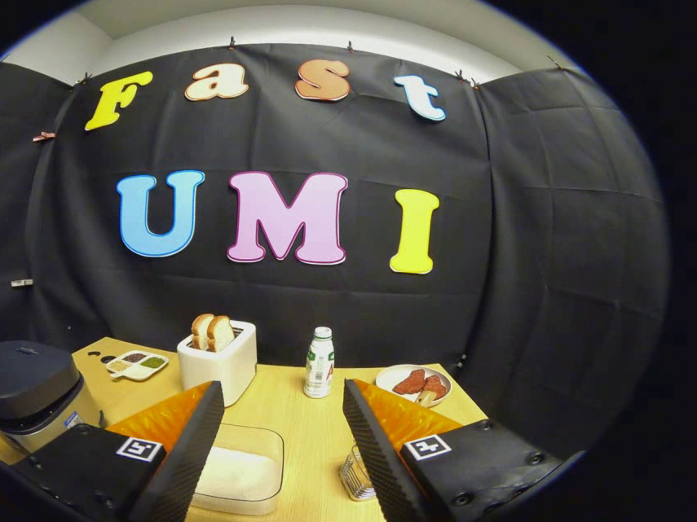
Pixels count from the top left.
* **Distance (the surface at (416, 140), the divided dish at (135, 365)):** 1249 millimeters
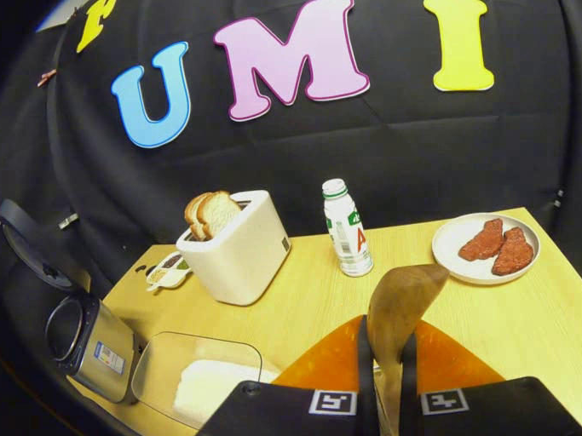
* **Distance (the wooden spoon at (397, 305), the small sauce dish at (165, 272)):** 721 millimeters
